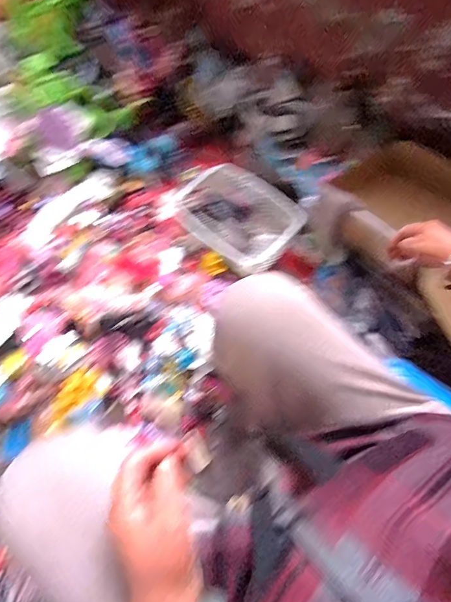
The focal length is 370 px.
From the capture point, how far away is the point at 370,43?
3.217 feet

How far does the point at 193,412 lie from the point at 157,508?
52.2 centimetres

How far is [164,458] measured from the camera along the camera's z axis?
315 mm

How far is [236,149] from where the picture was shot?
105.8cm

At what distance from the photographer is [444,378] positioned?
28.99 inches

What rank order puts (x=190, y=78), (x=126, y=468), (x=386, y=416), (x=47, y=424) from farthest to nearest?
(x=190, y=78) > (x=47, y=424) > (x=386, y=416) > (x=126, y=468)

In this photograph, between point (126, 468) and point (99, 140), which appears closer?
point (126, 468)

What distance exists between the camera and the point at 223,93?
1.13 m

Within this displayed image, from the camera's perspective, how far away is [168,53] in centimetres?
107.5

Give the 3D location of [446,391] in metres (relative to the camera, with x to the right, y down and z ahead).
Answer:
(0.405, 0.165, 0.677)

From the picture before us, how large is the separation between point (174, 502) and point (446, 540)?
18.8 cm

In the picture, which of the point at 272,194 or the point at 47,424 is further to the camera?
the point at 272,194

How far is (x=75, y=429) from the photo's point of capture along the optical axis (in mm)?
727

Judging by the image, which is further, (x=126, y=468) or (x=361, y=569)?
(x=126, y=468)

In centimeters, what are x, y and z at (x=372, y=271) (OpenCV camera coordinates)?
(31.2, -6.3, 78.3)

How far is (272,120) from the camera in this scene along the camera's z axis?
0.93 m

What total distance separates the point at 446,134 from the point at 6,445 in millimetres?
1331

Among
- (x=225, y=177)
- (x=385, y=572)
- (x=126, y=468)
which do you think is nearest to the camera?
(x=385, y=572)

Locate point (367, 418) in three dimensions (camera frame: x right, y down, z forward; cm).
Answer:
(14.8, 12.3, 38.7)

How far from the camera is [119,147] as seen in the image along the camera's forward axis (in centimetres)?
100.3

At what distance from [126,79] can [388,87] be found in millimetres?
755

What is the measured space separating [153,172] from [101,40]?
14.83 inches

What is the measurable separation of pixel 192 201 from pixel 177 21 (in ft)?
1.97
